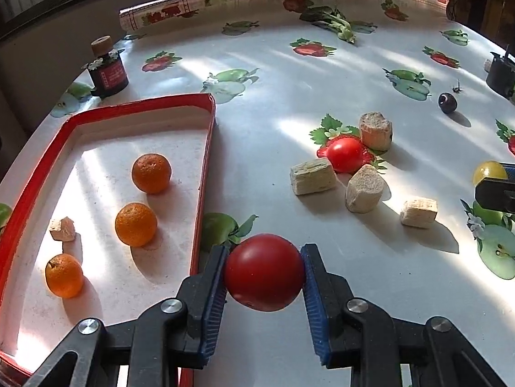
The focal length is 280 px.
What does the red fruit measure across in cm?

approx. 3.1 centimetres

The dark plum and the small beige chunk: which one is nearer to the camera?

the small beige chunk

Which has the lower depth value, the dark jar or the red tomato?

the red tomato

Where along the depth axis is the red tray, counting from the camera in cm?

approx. 22.5 centimetres

